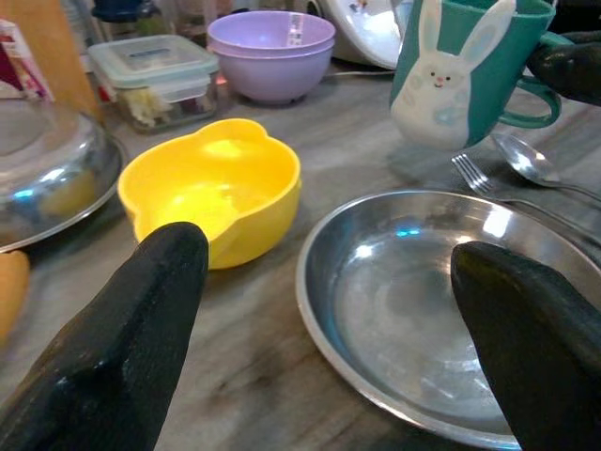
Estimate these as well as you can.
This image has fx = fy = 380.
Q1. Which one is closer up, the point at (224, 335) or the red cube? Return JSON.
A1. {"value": null}

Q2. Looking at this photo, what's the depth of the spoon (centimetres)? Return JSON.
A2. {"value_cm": 31.1}

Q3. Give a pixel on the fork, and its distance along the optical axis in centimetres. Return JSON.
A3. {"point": [479, 178], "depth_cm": 31.1}

